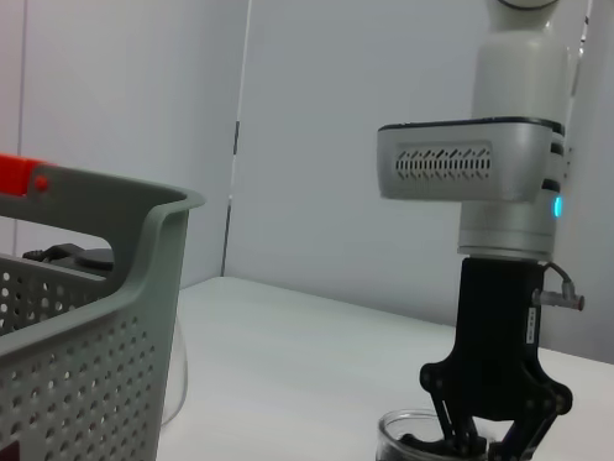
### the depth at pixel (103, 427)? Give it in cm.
33.9 centimeters.

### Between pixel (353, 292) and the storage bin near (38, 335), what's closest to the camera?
The storage bin near (38, 335).

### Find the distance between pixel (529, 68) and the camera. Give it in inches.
17.5 inches.

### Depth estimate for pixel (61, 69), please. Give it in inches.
25.6 inches.

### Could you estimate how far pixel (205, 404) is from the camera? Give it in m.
0.607 meters.

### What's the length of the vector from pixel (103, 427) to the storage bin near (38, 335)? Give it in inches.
3.4 inches.

